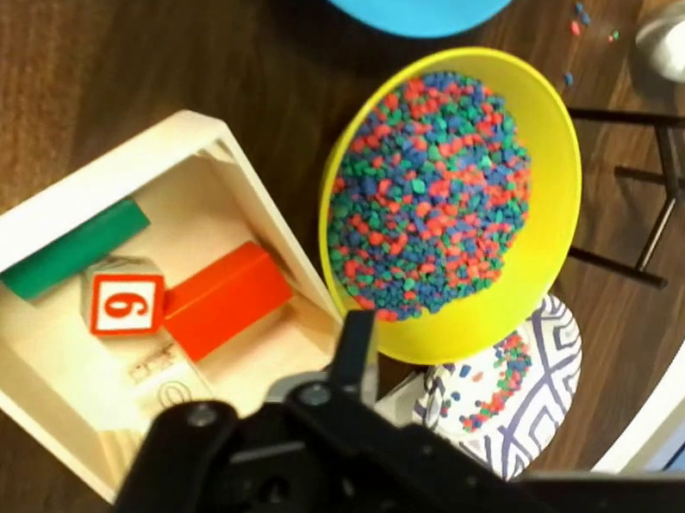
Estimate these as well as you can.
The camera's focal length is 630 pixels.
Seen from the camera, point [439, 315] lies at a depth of 0.389 m.
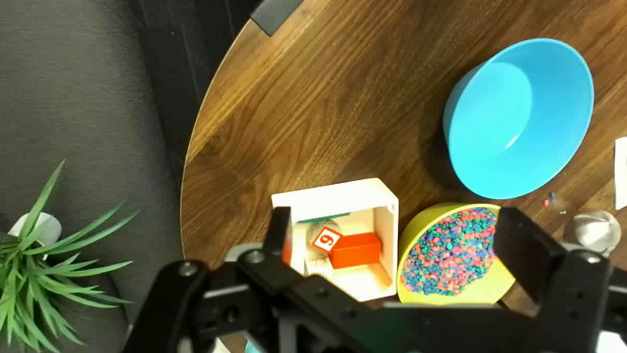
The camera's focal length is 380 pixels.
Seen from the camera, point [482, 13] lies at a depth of 0.408 m.
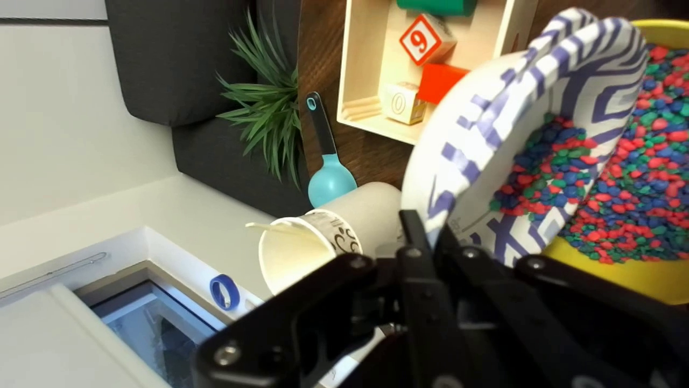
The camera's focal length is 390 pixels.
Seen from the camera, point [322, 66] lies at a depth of 0.432 m.
